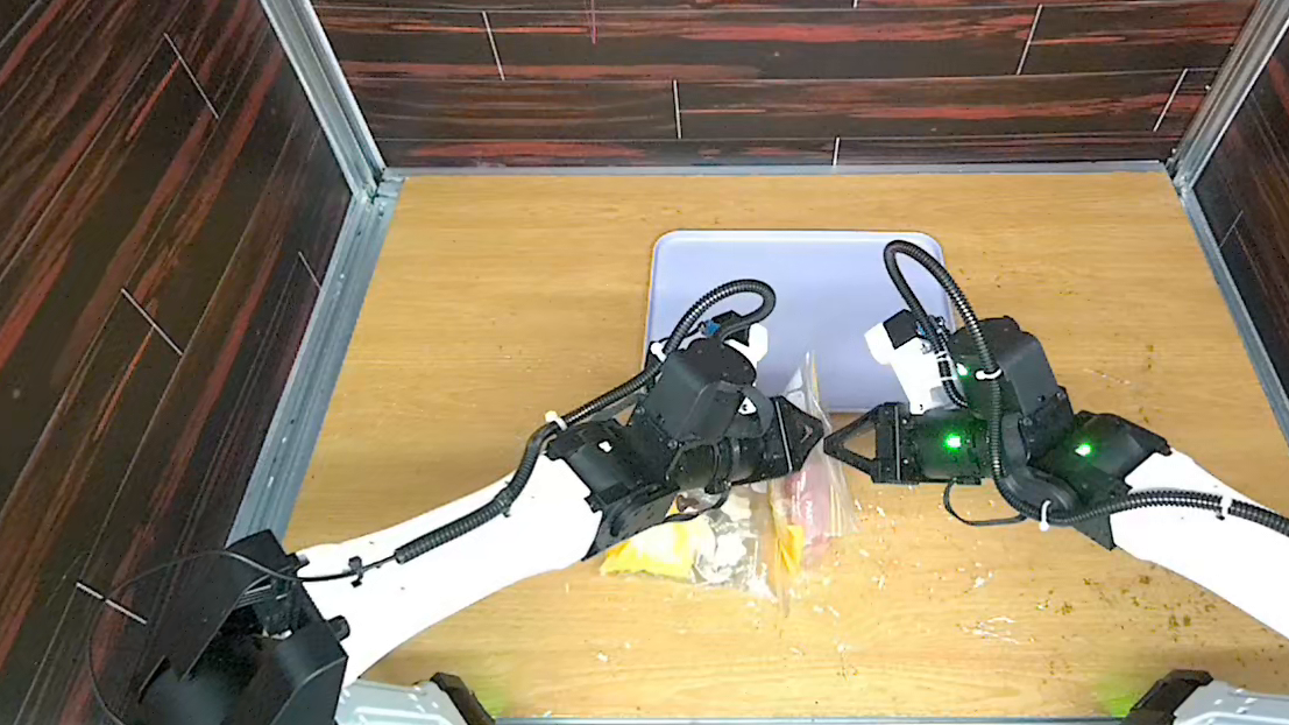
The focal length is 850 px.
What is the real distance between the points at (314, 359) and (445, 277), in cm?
18.8
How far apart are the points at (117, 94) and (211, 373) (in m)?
0.305
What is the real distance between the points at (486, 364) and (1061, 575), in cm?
68.1
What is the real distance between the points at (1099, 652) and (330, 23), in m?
1.118
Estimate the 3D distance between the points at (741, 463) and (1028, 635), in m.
0.373
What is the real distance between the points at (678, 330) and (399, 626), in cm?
25.5
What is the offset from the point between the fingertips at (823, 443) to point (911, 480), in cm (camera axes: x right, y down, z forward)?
6.0, 0.8, -10.0
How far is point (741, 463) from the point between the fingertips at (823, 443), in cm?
12.7
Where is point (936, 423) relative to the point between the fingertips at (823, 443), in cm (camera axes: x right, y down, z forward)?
8.3, -3.7, -9.2
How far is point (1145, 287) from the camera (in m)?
1.104
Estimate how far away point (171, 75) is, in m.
0.837
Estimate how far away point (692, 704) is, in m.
0.796
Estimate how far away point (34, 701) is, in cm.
67.4
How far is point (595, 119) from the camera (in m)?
1.172
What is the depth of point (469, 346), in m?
1.042
